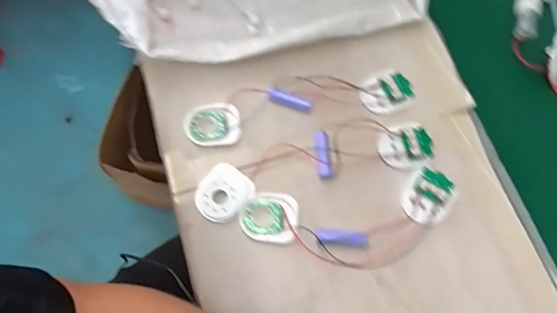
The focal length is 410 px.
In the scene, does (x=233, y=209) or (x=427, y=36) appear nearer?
(x=233, y=209)

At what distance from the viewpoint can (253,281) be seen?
1.292 ft

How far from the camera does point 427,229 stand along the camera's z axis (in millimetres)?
415

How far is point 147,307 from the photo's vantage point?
0.339m

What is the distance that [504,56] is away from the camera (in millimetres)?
756

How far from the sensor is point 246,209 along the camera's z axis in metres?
0.420

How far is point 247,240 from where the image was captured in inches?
16.20

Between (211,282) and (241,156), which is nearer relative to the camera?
(211,282)

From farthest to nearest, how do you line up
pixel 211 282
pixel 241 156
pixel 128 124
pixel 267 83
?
pixel 128 124
pixel 267 83
pixel 241 156
pixel 211 282

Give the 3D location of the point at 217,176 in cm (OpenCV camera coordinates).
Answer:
(-6.3, 2.1, 42.6)

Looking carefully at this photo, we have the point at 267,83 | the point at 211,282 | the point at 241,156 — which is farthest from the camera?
the point at 267,83

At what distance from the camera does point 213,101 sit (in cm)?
46.1

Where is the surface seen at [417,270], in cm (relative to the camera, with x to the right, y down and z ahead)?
(13.7, 11.2, 40.7)

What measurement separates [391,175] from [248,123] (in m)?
0.161

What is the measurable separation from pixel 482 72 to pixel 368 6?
1.359 feet

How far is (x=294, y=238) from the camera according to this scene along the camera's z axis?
0.404 meters

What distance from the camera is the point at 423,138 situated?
1.457 feet

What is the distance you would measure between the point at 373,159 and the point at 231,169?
15.1 centimetres

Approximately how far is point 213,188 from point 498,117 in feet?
2.033

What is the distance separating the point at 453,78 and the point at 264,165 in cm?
24.0

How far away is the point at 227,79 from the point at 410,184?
0.231 m

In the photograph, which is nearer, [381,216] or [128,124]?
[381,216]

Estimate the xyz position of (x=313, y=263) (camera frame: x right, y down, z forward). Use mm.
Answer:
(34, 105, 403)
